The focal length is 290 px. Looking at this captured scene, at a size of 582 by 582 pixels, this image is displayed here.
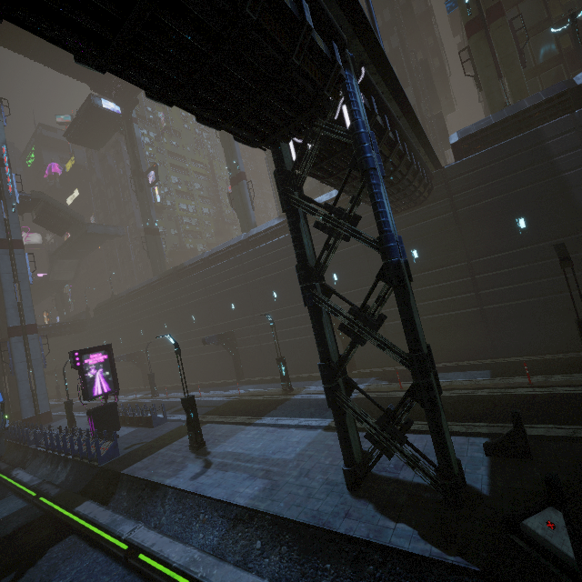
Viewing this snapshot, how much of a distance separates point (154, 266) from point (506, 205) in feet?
135

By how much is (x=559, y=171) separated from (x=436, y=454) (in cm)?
1648

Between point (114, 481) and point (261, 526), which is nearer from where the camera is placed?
point (261, 526)

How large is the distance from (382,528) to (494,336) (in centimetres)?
1465

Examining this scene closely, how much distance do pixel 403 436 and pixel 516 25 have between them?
107ft

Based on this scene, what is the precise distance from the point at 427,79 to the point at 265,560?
40239mm

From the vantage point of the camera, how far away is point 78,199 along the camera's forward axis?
2896 inches

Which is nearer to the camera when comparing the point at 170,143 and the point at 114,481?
the point at 114,481

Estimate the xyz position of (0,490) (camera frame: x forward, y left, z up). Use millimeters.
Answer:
(17391, 17363, -11929)

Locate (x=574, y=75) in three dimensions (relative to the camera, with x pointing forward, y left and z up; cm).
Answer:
(2239, -2180, 1662)

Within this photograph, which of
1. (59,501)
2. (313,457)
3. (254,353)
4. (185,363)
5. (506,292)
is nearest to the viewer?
(313,457)

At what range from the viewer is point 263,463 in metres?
11.1

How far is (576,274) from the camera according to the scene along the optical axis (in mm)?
14867

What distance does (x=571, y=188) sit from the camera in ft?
48.6

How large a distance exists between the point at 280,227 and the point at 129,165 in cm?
4918

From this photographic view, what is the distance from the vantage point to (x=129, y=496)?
12.1m

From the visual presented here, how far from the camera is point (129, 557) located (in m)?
9.05

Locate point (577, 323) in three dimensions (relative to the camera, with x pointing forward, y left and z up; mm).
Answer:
(11484, -11323, -1274)

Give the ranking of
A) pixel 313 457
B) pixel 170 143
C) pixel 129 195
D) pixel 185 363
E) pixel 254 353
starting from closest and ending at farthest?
pixel 313 457, pixel 254 353, pixel 185 363, pixel 129 195, pixel 170 143

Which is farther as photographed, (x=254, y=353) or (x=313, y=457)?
(x=254, y=353)

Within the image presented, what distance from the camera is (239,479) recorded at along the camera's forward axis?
10.3 m

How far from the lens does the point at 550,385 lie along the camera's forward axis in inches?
474

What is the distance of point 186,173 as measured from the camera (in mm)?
66875
